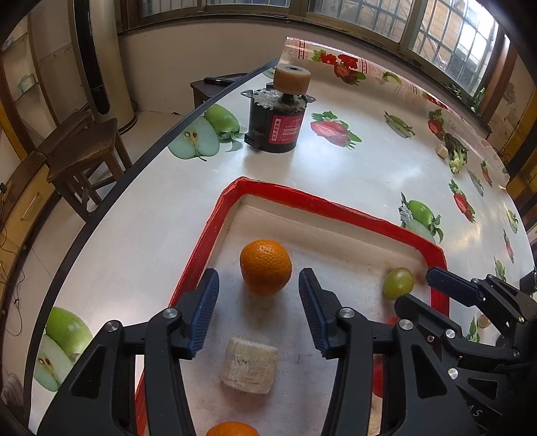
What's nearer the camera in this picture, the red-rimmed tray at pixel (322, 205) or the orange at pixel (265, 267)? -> The orange.
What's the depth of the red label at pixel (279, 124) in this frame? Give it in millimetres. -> 184 millimetres.
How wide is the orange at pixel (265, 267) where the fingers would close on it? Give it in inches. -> 1 inch.
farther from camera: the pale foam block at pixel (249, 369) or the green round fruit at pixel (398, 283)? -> The green round fruit.
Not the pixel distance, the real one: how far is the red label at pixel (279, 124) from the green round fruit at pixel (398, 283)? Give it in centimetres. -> 18 centimetres.
